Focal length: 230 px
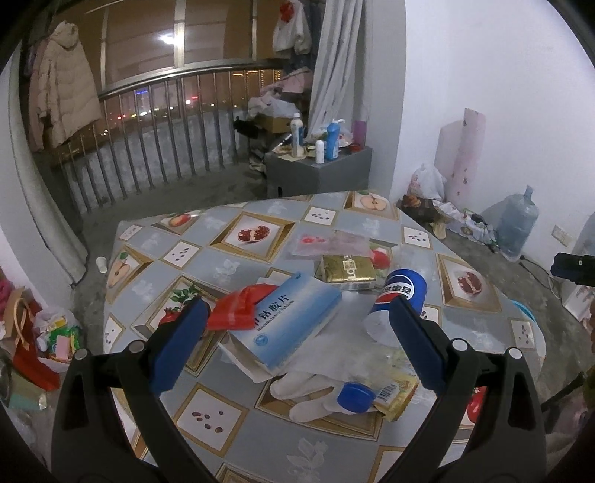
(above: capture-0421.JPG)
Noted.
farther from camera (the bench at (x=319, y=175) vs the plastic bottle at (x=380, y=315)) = the bench
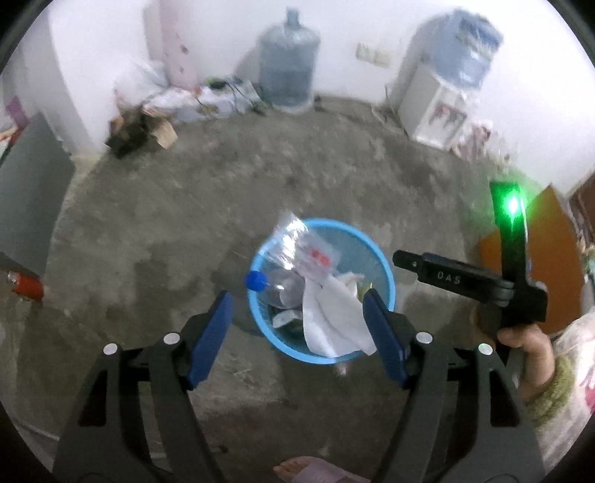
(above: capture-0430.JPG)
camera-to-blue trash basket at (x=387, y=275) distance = 390mm
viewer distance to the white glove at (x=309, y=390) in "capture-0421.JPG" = 204mm
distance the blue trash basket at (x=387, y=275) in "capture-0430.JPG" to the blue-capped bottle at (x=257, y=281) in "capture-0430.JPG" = 230mm
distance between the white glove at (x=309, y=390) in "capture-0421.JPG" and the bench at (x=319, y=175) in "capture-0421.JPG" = 879mm
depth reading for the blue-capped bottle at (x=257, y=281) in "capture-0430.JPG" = 337mm
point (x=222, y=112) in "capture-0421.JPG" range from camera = 1878mm
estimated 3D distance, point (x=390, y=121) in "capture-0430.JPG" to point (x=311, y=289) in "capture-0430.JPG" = 1033mm
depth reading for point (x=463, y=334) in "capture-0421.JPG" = 241mm
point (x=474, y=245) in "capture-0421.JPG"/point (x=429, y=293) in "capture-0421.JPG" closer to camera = point (x=429, y=293) in "capture-0421.JPG"
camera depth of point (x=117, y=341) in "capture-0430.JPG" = 428mm
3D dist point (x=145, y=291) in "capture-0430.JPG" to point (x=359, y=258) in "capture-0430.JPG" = 556mm
